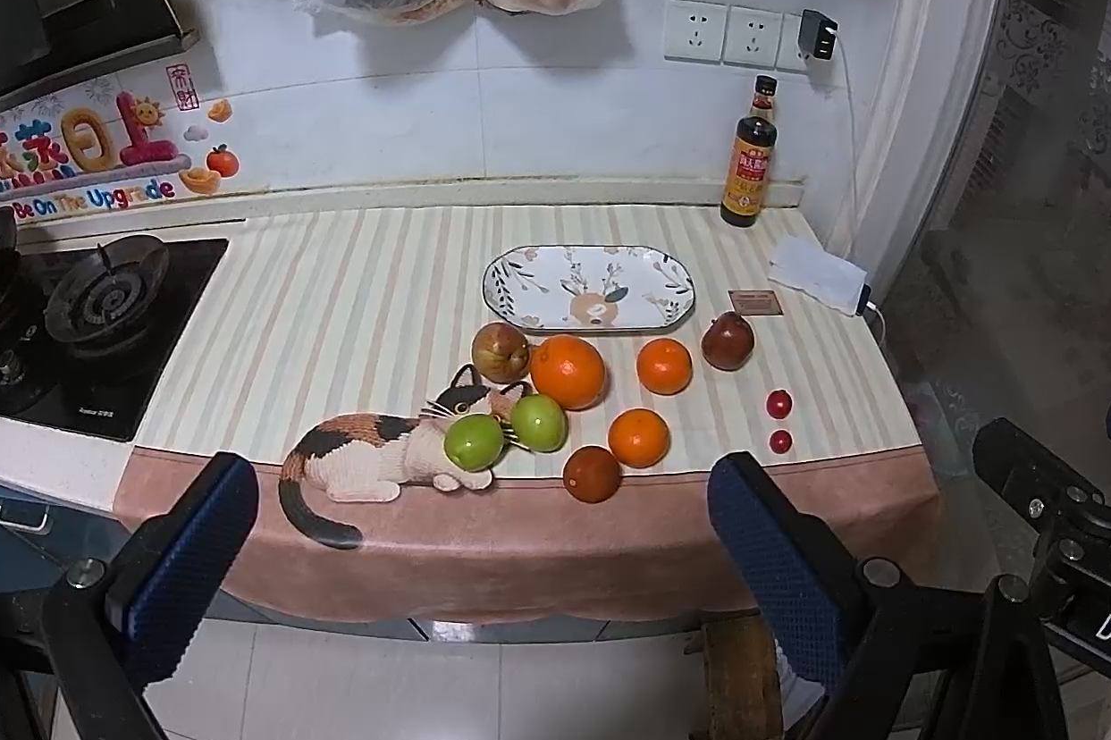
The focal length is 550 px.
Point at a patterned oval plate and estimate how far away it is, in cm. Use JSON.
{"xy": [539, 287], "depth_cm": 73.0}
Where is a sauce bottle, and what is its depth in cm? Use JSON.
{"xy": [753, 149], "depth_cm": 72.1}
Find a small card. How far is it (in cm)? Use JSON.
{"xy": [753, 303], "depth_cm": 69.6}
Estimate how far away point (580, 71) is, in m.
0.726
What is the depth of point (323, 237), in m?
0.848
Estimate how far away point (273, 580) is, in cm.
55.5
